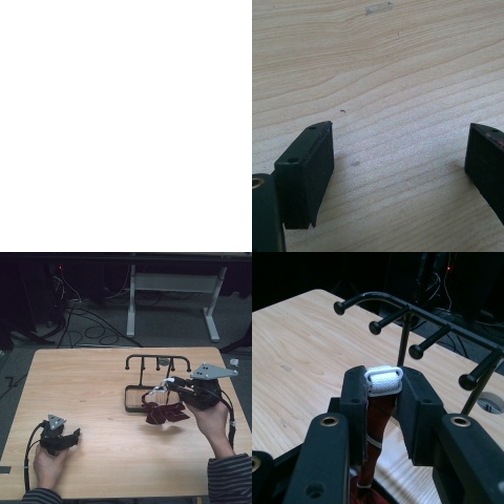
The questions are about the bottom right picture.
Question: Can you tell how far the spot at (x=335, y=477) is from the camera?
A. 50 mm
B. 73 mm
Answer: A

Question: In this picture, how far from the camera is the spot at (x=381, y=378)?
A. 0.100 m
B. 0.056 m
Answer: A

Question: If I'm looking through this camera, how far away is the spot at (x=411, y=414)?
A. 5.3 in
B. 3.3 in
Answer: B

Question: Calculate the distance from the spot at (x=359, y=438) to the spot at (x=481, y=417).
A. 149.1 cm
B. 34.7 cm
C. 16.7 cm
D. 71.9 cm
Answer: B

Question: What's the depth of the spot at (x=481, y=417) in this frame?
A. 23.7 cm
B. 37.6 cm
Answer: B

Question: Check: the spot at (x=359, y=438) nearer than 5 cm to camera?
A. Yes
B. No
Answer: B

